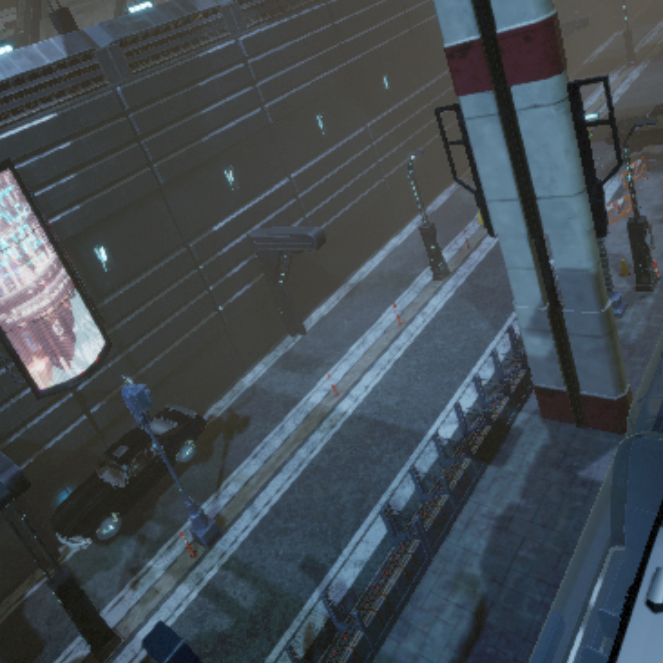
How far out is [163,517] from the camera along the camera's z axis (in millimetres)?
18350

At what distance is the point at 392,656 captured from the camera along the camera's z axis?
12969 mm

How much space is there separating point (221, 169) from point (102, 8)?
11590 millimetres

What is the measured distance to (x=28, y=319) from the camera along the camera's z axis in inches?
667

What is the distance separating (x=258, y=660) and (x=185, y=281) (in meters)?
11.9

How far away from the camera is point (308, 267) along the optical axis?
2583 centimetres

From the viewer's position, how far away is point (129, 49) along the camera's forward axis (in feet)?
60.0

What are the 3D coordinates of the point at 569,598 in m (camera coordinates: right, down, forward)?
(4.57, 5.08, 12.86)

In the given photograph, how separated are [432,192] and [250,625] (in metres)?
24.5

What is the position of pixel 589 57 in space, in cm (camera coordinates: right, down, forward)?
(2157, -2327, 4800)

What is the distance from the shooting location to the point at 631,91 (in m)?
37.1

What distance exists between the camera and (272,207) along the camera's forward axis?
926 inches

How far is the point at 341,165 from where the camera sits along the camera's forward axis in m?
26.5

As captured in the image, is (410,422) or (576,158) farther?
(410,422)

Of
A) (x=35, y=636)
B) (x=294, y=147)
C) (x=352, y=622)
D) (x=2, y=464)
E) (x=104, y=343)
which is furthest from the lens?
(x=294, y=147)

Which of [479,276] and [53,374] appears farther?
[479,276]

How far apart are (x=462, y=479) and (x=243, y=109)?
1541cm

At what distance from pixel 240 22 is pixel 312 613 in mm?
20351

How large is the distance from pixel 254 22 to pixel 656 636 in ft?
75.4

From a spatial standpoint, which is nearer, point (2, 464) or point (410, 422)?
point (2, 464)

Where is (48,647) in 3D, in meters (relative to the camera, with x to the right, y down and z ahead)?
(-7.39, 7.99, 15.73)

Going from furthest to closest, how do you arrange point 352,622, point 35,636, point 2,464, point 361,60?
point 361,60
point 35,636
point 2,464
point 352,622

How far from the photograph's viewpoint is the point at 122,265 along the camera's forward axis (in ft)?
62.4
